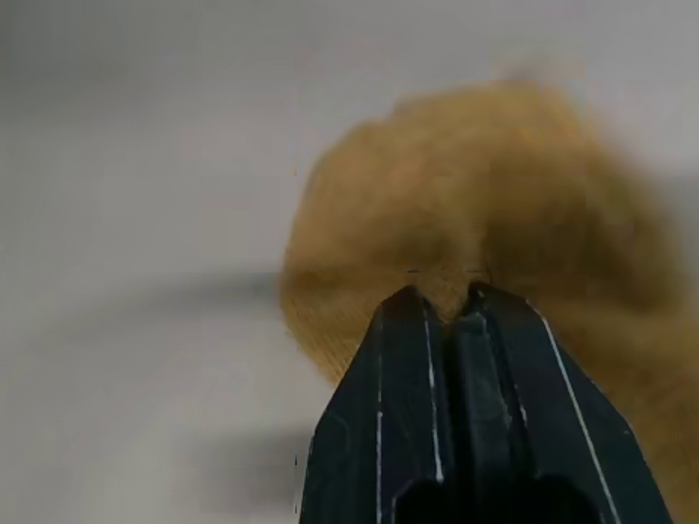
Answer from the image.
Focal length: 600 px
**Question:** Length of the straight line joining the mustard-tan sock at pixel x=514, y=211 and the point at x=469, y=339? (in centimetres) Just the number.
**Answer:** 3.7

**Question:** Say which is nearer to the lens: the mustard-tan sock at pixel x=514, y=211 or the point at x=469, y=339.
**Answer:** point at x=469, y=339

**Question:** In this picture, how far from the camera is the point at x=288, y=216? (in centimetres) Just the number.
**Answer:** 13.2

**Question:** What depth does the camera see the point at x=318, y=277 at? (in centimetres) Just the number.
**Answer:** 10.6

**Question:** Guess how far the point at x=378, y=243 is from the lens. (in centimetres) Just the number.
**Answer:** 10.2

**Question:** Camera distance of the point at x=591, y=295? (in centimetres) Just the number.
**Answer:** 9.8

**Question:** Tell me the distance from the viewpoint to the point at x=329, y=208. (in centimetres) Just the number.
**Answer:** 10.9

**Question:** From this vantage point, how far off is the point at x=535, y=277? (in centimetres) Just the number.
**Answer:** 9.9

